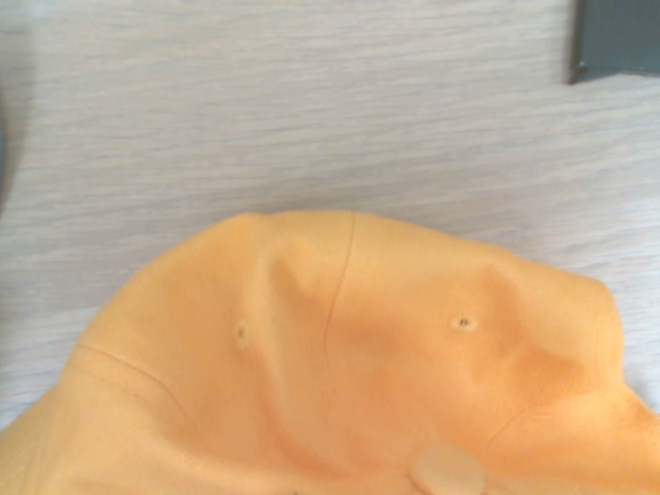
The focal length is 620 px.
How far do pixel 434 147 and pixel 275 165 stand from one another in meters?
0.055

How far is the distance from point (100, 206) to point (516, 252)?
144 mm

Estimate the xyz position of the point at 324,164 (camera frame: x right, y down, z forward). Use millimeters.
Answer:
(-2, -27, 214)

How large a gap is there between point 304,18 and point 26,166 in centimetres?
10.6

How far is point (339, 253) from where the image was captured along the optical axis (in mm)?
184

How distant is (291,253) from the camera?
7.22 inches

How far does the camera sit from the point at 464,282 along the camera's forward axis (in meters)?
0.185

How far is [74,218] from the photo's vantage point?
214 millimetres

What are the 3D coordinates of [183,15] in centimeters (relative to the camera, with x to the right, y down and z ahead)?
(-4.9, -7.5, 20.8)

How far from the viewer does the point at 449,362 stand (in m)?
0.192

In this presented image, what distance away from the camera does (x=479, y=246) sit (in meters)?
0.184

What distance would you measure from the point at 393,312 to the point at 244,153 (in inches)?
2.94

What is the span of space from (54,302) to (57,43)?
0.087 meters

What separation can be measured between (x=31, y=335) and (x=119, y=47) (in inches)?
4.04

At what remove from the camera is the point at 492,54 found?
8.30 inches

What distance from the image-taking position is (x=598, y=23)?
207mm

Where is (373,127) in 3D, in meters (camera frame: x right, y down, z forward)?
(0.014, -0.039, 0.212)

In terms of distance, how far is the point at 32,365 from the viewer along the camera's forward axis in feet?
0.720
